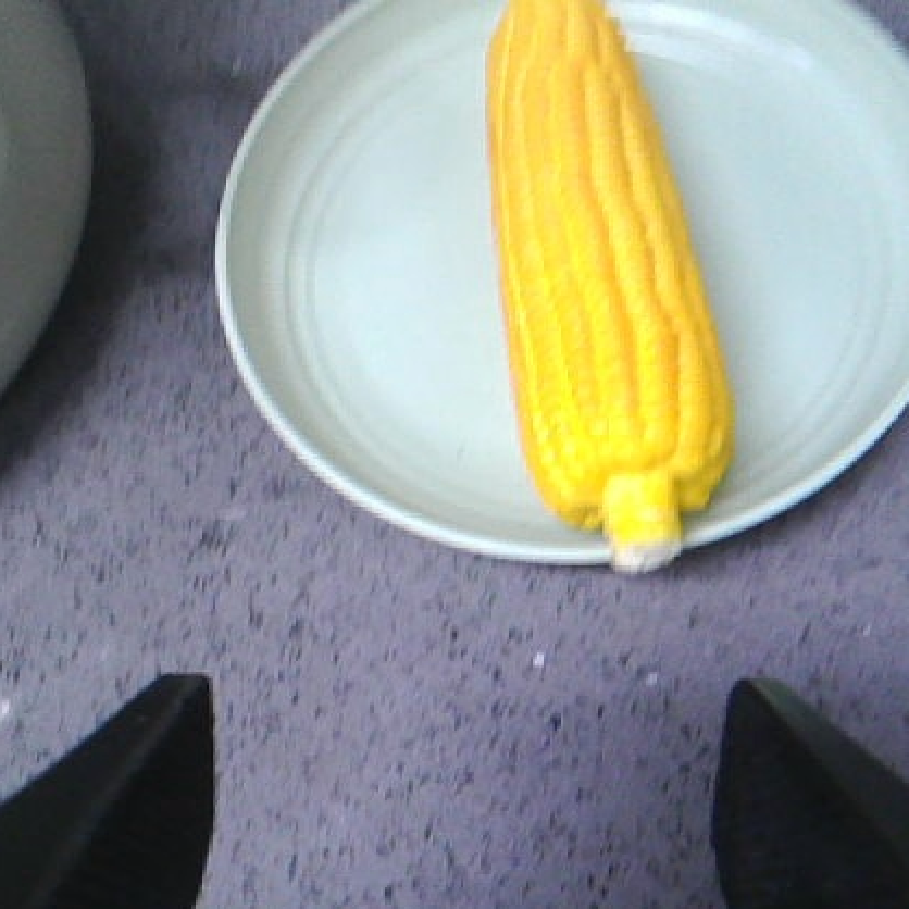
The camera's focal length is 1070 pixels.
The distance separating the yellow corn cob at column 627, row 418 from the fingertips is 12.2 cm.
Measured from the fingertips, the white plate at column 810, row 142 is 24.2 cm away.
